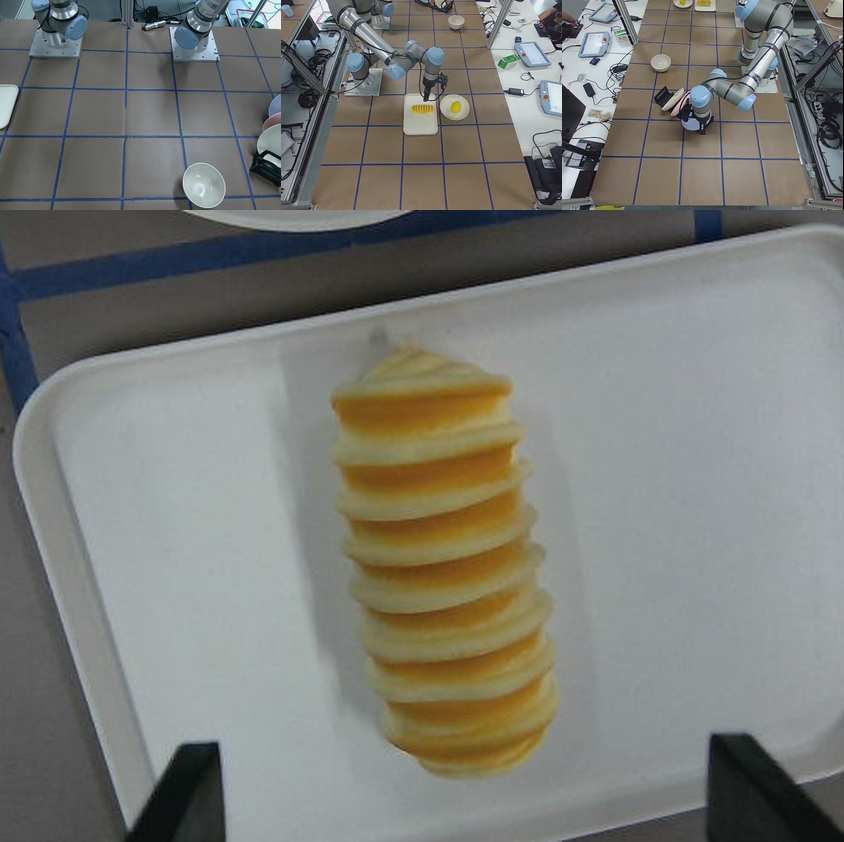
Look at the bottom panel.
forward fingertip travel left to the white tray seen at (705, 485) = 14.4 cm.
approach-axis distance from the fingertips to the bread seen at (441, 586) = 9.5 cm.
lateral gap from the gripper to the white tray seen at (705, 485) = Right by 10.2 cm.
vertical TCP jog to the white tray seen at (705, 485) in wrist frame = Up by 3.5 cm.
